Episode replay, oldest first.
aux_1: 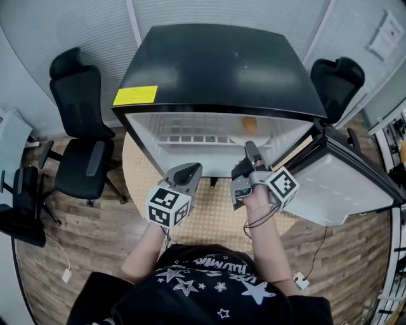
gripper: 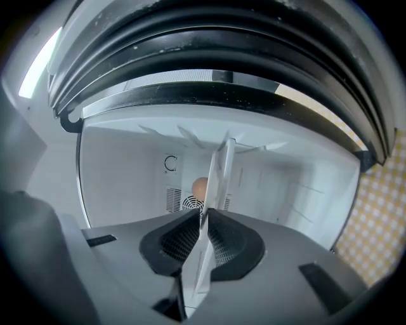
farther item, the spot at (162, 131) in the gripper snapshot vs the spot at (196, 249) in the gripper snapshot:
spot at (196, 249) in the gripper snapshot
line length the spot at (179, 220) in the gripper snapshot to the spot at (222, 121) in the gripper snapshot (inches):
3.4
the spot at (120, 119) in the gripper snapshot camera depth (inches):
2.7
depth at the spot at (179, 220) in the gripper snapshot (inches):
3.1
